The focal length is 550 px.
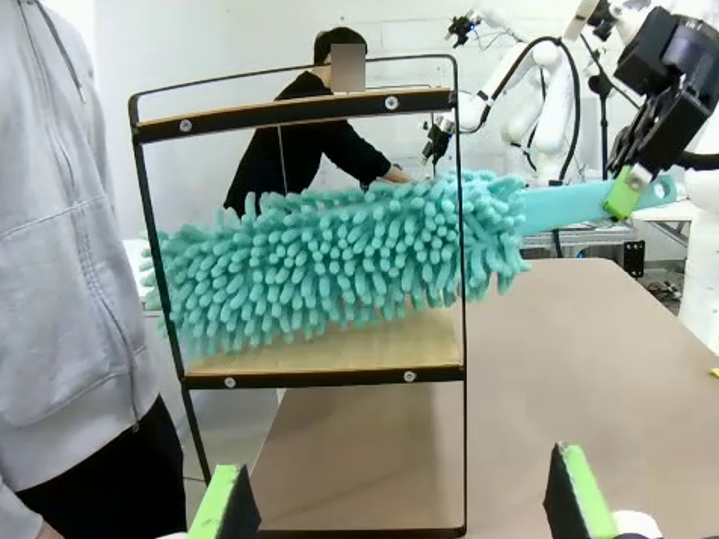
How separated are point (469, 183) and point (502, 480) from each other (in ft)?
0.903

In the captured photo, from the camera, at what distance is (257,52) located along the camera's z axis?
349.7cm

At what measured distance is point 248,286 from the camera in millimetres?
374

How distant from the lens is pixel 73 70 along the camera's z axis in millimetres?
529

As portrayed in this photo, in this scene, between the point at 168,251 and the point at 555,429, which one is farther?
the point at 555,429

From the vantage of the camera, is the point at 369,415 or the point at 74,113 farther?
the point at 369,415

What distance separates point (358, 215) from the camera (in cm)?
36.5

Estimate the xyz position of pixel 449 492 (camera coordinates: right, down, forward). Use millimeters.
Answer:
(81, 200, 460)

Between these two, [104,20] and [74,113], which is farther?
[104,20]

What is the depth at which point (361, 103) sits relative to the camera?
12.77 inches

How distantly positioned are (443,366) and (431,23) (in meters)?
3.485

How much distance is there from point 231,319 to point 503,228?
7.72 inches

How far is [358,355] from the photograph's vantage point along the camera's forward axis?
38.5cm

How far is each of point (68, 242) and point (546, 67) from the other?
1803 mm

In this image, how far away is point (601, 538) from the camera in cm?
9.1

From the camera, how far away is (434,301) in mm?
369

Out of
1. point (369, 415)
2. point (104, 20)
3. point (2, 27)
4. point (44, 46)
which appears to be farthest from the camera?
point (104, 20)

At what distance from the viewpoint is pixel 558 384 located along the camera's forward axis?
624 mm

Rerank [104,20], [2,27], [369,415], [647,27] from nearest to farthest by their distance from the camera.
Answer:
[647,27] < [2,27] < [369,415] < [104,20]

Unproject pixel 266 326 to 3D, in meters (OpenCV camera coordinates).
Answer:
(-0.065, 0.040, 0.378)

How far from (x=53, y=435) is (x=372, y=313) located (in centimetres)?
32.0

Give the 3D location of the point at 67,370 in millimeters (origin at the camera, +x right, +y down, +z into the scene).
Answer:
(-270, 90, 450)

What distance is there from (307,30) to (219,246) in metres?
3.467
